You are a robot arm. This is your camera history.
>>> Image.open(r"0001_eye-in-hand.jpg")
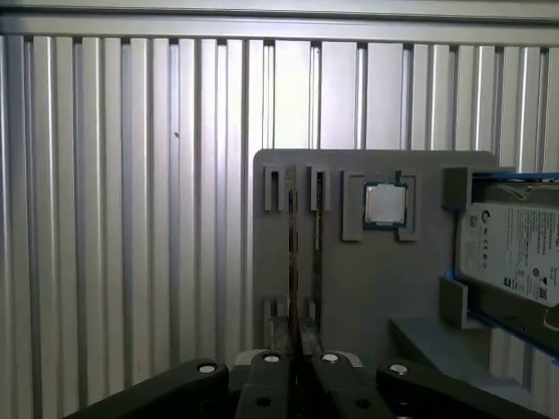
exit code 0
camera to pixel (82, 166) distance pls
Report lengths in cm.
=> 32
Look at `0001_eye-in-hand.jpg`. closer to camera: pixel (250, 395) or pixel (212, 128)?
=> pixel (250, 395)
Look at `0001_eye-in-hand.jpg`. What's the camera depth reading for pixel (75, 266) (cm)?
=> 33
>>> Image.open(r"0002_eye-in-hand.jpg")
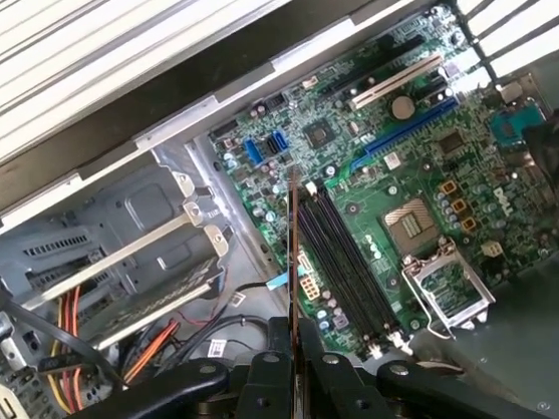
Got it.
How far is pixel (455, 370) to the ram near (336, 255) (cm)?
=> 15
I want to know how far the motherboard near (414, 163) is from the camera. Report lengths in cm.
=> 35
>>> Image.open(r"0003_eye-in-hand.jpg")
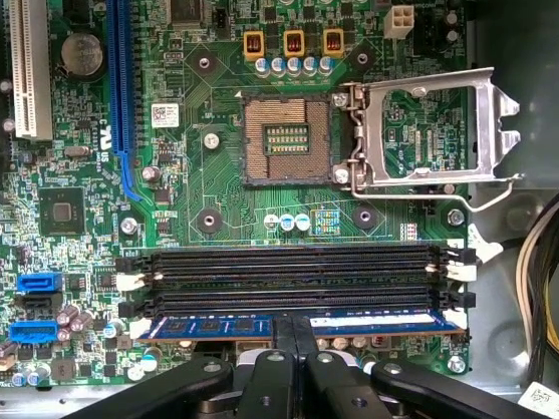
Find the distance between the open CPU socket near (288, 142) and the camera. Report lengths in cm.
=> 19
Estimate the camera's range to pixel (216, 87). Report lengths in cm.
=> 19
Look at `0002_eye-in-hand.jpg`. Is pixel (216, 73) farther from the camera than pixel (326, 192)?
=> Nope
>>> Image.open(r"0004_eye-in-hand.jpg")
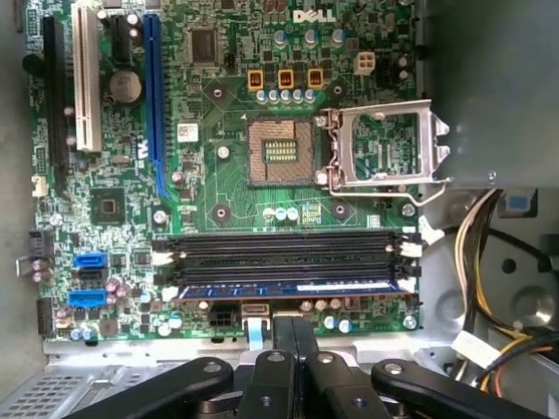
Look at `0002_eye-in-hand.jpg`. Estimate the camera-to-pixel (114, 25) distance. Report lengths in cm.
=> 34
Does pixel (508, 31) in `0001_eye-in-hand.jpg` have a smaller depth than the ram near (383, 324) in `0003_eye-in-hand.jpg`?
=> Nope
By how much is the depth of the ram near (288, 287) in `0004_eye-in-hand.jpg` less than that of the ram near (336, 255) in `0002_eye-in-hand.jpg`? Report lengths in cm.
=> 11
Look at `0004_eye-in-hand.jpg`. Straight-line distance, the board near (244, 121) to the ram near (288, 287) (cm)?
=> 11
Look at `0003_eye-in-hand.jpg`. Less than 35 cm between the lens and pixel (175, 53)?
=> Yep
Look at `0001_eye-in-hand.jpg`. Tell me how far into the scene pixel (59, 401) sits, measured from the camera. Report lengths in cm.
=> 34
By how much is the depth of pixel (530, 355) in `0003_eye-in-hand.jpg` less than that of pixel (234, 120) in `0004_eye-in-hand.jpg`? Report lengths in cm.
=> 5
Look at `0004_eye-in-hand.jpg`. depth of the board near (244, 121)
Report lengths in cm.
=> 25
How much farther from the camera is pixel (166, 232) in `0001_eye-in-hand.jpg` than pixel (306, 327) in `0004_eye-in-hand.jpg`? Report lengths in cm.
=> 18
